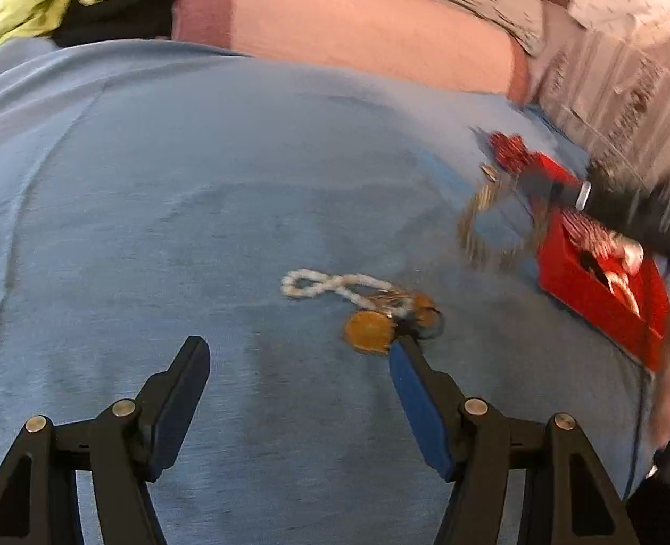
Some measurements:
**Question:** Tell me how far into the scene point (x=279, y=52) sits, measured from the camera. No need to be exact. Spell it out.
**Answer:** Forty-six centimetres.

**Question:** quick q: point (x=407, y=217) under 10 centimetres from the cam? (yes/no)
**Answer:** No.

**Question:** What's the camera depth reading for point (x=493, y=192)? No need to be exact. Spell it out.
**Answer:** Seventeen centimetres.

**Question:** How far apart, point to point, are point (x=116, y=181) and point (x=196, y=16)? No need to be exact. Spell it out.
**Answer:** Forty-two centimetres.

